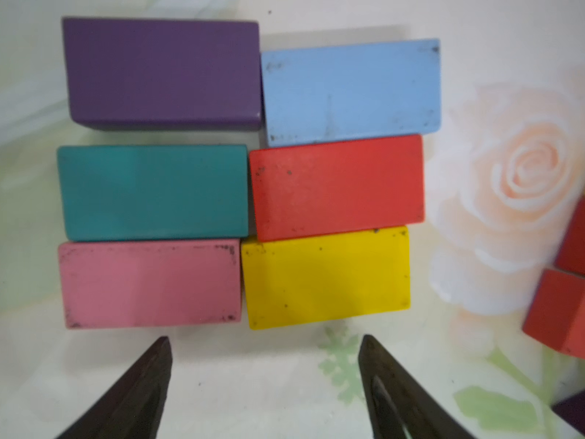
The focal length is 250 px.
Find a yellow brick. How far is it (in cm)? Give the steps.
Location: (325, 277)
Endpoints: (244, 285), (410, 271)
Size in pixels = √((410 − 244)² + (285 − 271)²) = 167 px
Physical size ≈ 6.0 cm
Depth = focal length × physical size ÷ size in pixels = 250 × 6.0 ÷ 167 = 9.0 cm
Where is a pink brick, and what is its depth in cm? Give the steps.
Location: (149, 283)
Endpoints: (62, 285), (240, 281)
Size in pixels = √((240 − 62)² + (285 − 281)²) = 178 px
Physical size ≈ 5.9 cm
Depth = focal length × physical size ÷ size in pixels = 250 × 5.9 ÷ 178 = 8.3 cm
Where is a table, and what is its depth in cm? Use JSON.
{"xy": [0, 372], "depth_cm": 9.8}
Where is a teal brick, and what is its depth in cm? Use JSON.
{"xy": [153, 192], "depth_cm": 8.0}
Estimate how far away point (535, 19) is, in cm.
9.7
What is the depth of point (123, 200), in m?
0.08
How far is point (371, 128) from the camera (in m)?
0.08
